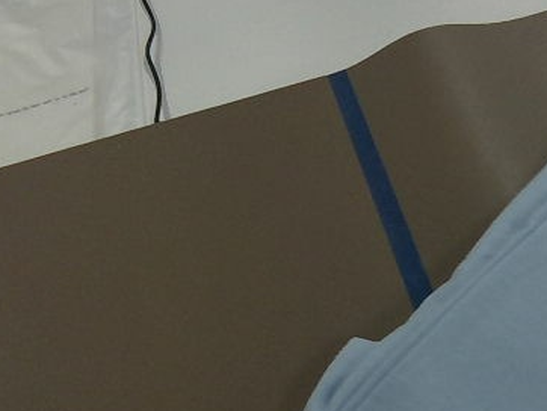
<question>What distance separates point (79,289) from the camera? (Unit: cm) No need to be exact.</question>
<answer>32</answer>
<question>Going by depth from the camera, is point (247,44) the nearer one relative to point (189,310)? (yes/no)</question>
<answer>No.</answer>
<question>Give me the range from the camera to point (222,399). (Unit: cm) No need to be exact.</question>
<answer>28</answer>
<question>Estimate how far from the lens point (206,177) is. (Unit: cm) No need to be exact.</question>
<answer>34</answer>
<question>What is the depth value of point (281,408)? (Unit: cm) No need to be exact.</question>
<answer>27</answer>
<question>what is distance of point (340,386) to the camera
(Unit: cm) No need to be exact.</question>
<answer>26</answer>
